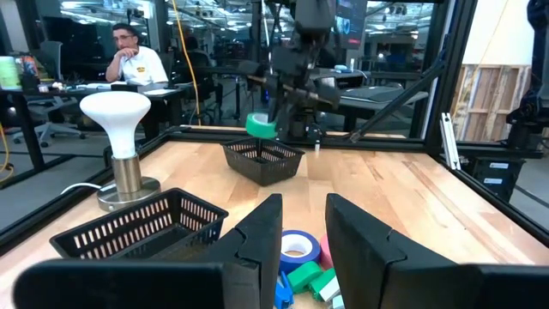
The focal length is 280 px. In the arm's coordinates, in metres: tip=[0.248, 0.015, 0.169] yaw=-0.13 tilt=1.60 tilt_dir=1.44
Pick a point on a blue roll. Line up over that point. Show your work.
Blue roll: pixel (299, 250)
Going straight down, the gripper lands: below the image
Offset right in the image ≈ 0.026 m
Offset up in the image ≈ 0.195 m
Image right, in the arm's axes = (cos(yaw), sin(yaw)) = (cos(-0.13), sin(-0.13)) = (0.992, -0.130)
Image up, in the arm's axes = (-sin(yaw), cos(yaw)) = (0.130, 0.992)
Move = offset right · image right + offset up · image up = 0.026 · (0.992, -0.130) + 0.195 · (0.130, 0.992) = (0.051, 0.190) m
Goal = tip + move = (0.248, 0.015) + (0.051, 0.190) = (0.299, 0.205) m
Distance to move = √(0.051² + 0.190²) = 0.197 m
Already lined up (within 0.02 m)? 0.197 ≥ 0.02, so no
